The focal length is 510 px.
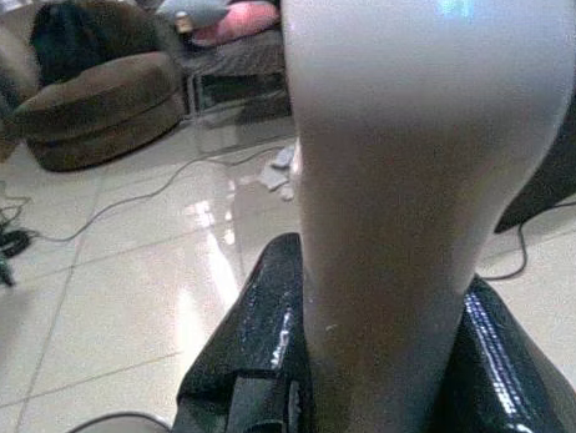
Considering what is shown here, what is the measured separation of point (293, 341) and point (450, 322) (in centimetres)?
1.9

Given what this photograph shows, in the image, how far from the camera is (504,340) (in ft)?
0.207

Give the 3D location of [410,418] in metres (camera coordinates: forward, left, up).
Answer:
(0.066, -0.016, -0.027)

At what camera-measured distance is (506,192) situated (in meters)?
0.069

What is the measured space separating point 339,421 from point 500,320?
25 millimetres

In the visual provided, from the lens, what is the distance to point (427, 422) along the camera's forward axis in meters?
0.069

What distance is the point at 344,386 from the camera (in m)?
0.062

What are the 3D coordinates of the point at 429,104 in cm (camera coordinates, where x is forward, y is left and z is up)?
(5.8, -1.6, 1.3)

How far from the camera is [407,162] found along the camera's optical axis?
0.205 ft

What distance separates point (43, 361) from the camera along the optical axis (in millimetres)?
1234

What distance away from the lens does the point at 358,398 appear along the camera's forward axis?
0.206 feet

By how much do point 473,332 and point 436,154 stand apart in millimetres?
24

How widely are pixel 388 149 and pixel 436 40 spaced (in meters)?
0.013

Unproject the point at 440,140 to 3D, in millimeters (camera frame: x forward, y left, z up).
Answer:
(60, -18, 9)

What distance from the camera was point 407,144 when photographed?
2.39 inches

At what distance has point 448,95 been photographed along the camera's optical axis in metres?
0.057
